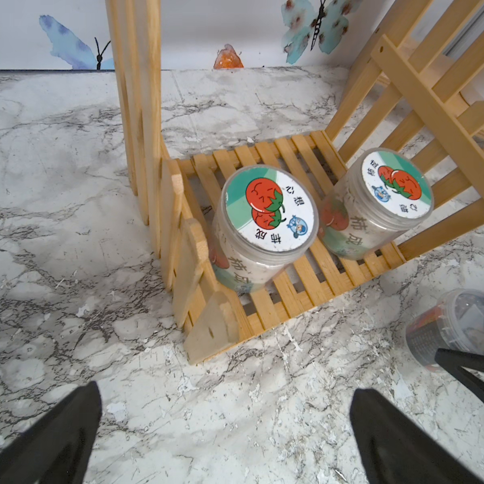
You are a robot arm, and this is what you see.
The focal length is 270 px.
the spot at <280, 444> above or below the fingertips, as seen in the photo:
below
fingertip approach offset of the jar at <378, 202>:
17.3 cm
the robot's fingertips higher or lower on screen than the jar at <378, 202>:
lower
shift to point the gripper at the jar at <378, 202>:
right by 13.9 cm and up by 1.0 cm
